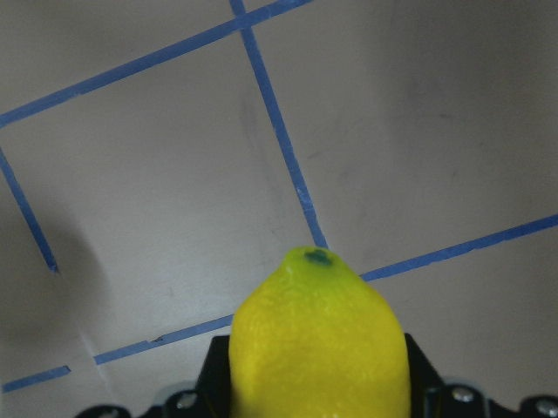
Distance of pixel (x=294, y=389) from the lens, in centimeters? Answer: 11.4 centimeters.
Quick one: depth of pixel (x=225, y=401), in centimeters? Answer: 12.8 centimeters.
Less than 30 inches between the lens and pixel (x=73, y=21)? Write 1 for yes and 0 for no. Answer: 1
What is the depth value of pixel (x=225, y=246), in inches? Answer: 14.3 inches.
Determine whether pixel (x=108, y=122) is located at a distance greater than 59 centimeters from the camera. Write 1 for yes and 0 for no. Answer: 0
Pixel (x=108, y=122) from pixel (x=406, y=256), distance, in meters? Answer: 0.281 meters.
